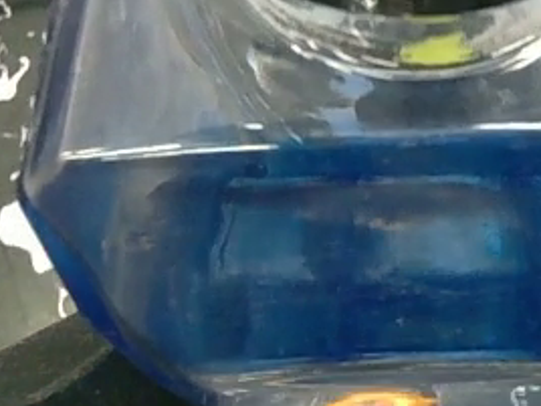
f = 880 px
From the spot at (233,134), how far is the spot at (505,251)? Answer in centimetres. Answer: They're about 2.2 centimetres apart.
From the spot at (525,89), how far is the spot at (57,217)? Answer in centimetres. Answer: They're about 3.7 centimetres apart.
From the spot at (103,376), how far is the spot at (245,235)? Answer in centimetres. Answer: They're about 2.9 centimetres apart.
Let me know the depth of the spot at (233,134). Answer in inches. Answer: 2.6 inches or so.
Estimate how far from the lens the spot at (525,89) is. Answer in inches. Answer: That's 2.4 inches.
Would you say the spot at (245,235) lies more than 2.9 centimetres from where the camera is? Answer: yes
